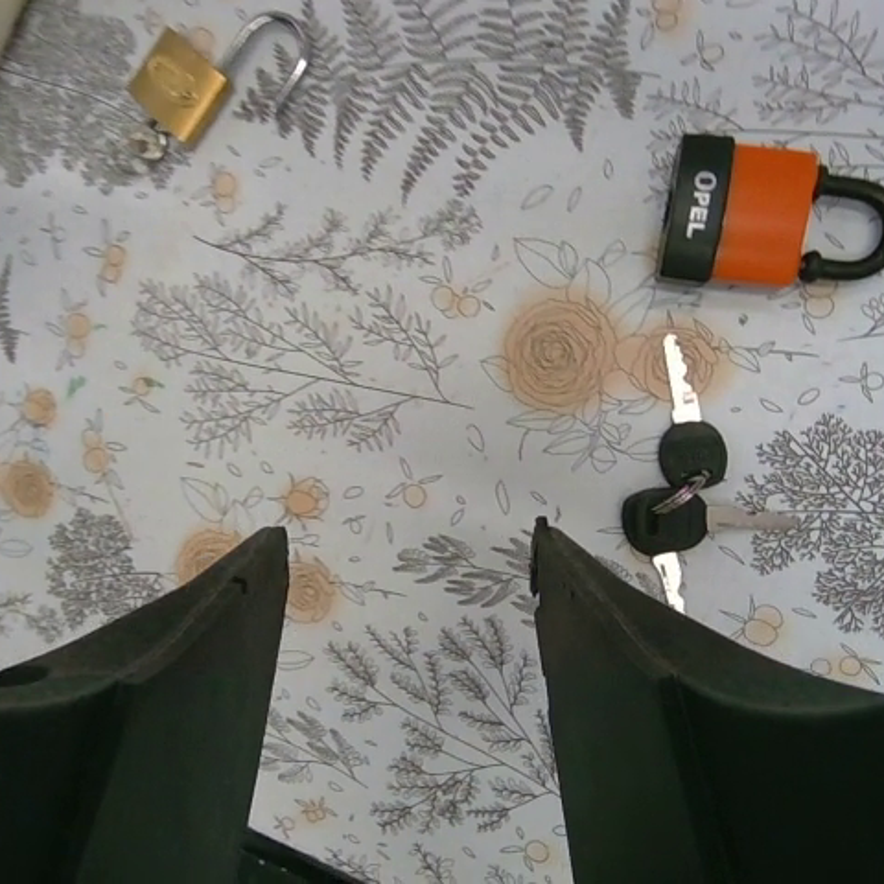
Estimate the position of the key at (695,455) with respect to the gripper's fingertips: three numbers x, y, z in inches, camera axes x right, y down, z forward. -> (3.9, -0.7, 3.9)
